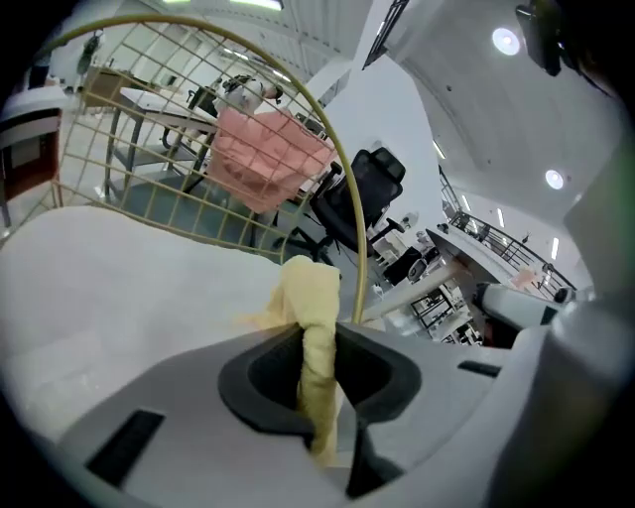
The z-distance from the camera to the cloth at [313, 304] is 10 centimetres.
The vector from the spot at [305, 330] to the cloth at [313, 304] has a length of 2 centimetres.
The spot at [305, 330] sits 9 centimetres from the camera.
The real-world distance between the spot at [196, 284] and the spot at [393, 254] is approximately 366 centimetres.
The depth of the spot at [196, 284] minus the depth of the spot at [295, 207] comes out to -189 centimetres.
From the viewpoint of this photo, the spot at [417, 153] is 267 centimetres away.
